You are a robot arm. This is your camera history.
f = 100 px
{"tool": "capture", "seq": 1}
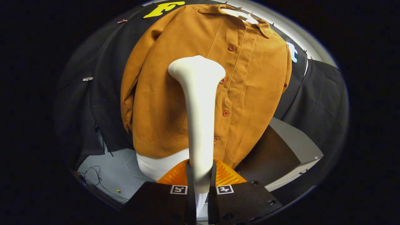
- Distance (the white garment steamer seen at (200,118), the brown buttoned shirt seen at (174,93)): 11.9cm
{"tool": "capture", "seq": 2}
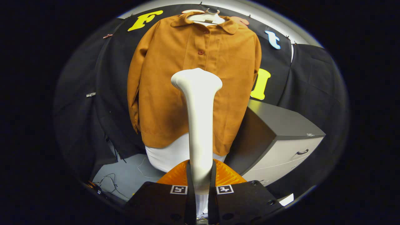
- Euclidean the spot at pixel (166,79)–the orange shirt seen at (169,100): 7.2cm
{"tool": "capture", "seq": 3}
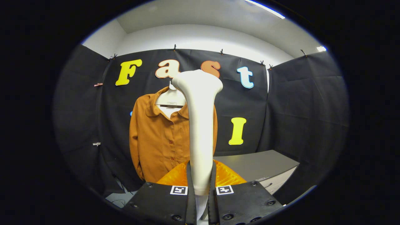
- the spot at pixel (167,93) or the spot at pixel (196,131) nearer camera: the spot at pixel (196,131)
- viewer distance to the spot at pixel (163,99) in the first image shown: 20.7cm
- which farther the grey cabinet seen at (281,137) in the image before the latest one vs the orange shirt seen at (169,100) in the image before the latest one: the orange shirt
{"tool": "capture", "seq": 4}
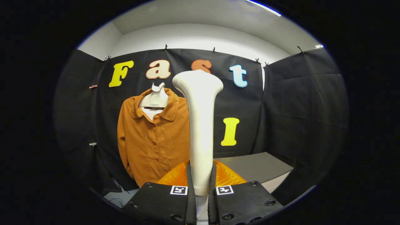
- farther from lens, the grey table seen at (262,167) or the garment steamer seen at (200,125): the grey table
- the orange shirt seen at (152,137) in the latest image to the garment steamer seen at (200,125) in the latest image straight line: 38.4cm
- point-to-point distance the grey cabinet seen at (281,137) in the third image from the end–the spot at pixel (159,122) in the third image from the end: 34.6cm
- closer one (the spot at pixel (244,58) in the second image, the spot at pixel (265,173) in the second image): the spot at pixel (244,58) in the second image
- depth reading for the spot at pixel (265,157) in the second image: 22.0cm
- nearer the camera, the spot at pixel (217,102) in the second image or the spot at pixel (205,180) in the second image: the spot at pixel (205,180) in the second image
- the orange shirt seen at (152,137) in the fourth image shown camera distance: 41.6cm
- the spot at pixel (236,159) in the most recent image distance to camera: 55.0cm
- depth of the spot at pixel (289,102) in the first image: 70.9cm
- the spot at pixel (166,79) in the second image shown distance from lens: 27.2cm
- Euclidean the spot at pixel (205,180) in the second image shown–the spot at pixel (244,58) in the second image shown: 36.2cm
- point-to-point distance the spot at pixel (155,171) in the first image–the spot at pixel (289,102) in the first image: 114.5cm
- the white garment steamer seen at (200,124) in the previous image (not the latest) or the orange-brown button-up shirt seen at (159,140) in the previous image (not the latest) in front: the white garment steamer
